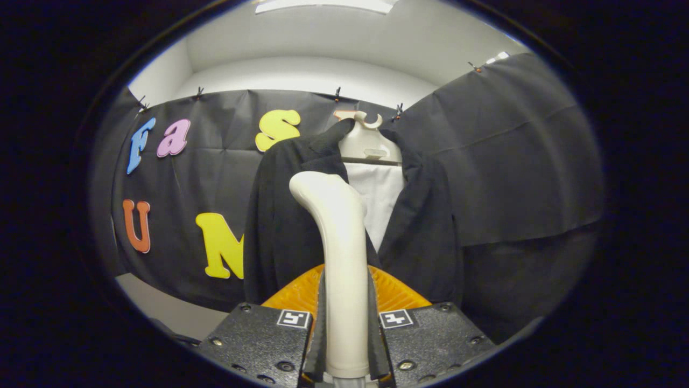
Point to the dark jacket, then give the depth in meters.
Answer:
(425, 226), 0.290 meters

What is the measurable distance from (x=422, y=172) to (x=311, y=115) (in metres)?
0.616

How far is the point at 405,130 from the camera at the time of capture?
0.778 meters

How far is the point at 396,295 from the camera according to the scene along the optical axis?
8.8cm

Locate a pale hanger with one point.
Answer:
(368,143)

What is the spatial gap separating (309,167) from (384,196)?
134 mm

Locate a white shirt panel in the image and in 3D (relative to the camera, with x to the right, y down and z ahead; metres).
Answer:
(382,196), at (0.056, 0.000, 0.290)

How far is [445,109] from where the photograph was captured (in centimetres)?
54.0

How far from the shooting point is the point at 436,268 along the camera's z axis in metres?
0.277

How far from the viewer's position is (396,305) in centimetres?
7.7

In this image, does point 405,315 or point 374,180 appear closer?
point 405,315

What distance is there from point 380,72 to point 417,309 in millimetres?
1696

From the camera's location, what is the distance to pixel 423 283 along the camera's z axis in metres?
0.261

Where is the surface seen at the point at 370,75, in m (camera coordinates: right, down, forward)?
(0.167, -1.125, 1.054)

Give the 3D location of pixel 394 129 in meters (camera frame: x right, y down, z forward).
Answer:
(0.246, -0.425, 0.862)

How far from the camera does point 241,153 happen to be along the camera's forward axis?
1.761 feet

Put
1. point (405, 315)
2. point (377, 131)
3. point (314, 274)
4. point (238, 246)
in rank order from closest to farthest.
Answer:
point (405, 315) → point (314, 274) → point (377, 131) → point (238, 246)

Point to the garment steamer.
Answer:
[336,253]

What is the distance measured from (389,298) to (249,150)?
2.203 ft

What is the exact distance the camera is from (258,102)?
1.901 ft

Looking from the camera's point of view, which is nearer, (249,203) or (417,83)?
(249,203)
